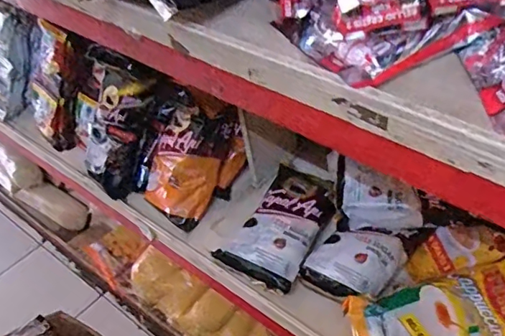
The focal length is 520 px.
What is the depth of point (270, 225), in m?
0.746
